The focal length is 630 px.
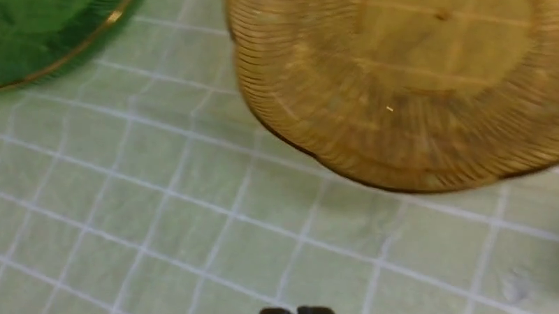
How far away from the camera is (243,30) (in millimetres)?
400

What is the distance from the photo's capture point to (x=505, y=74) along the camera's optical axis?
1.193 ft

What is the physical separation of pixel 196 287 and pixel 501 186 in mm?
182

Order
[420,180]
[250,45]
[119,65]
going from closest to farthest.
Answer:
[420,180] < [250,45] < [119,65]

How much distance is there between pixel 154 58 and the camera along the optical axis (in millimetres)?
459

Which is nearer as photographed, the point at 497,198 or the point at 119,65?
the point at 497,198

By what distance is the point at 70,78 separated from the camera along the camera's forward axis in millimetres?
479

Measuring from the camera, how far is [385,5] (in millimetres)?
411

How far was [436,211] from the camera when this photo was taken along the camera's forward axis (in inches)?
13.56

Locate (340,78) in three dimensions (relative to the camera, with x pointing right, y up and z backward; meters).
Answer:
(0.038, 0.049, -0.397)

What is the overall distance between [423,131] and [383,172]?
0.040m

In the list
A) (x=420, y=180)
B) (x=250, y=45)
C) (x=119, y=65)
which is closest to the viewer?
(x=420, y=180)

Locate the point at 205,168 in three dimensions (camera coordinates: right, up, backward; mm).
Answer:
(-48, -7, -407)

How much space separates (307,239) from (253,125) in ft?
0.287

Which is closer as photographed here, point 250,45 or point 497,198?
point 497,198

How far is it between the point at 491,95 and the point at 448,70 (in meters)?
0.031

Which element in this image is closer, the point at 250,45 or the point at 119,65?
the point at 250,45

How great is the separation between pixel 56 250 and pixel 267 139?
15.9 cm

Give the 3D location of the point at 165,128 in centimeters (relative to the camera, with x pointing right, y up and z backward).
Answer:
(-7.7, 1.9, -43.0)

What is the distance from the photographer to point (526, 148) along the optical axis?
32.9 centimetres

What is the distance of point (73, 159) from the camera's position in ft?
1.462

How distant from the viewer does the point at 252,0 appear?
1.348ft

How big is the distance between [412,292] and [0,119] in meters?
0.337
